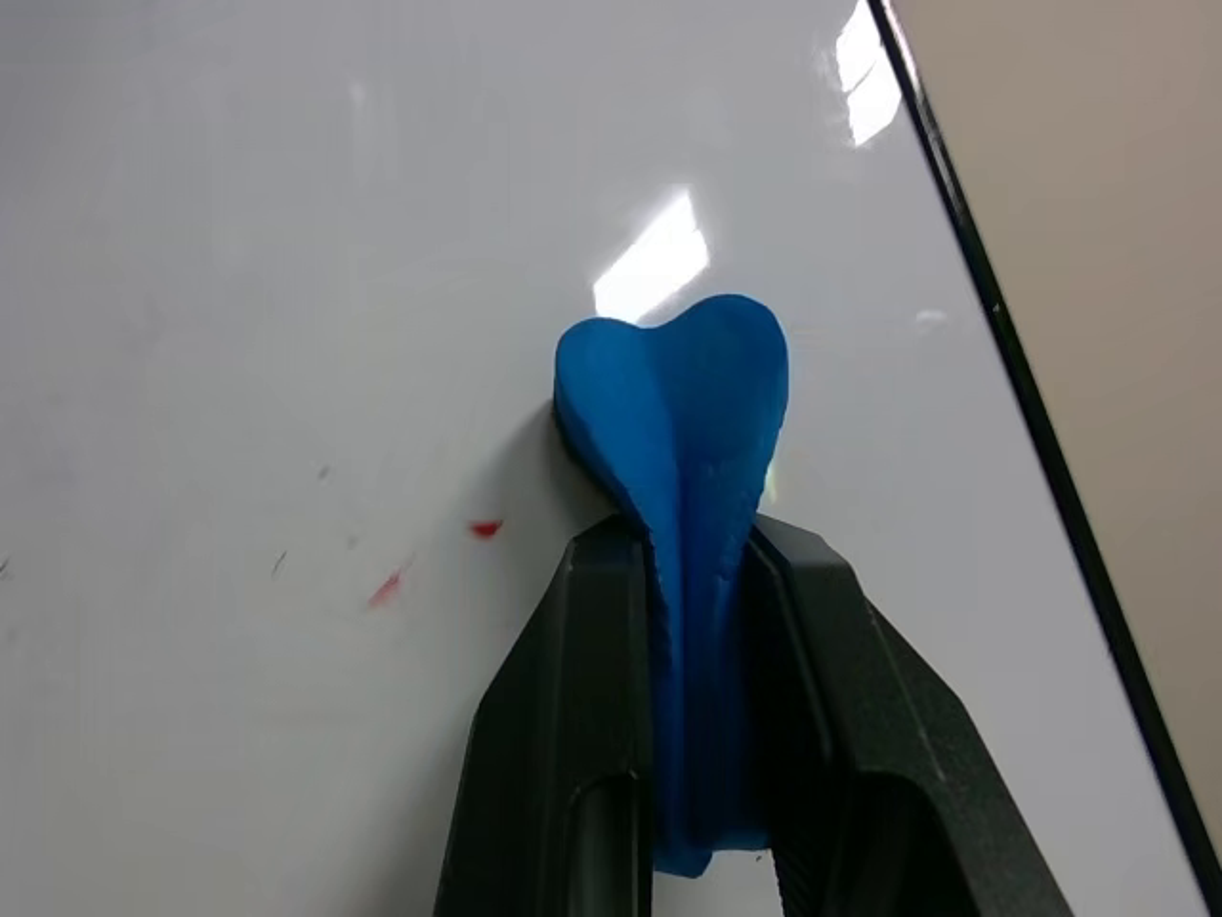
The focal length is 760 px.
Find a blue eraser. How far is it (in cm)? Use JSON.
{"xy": [673, 409], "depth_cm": 10.1}
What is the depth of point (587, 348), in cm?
10.4
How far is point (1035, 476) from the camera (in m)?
0.123
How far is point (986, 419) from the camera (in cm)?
12.3
